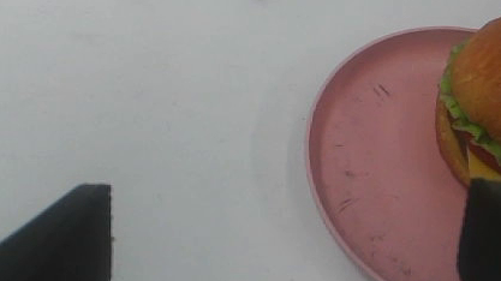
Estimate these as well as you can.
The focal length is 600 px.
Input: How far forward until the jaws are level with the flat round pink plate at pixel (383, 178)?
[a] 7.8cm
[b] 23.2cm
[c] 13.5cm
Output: [b]
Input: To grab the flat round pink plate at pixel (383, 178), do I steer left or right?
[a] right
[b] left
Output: [a]
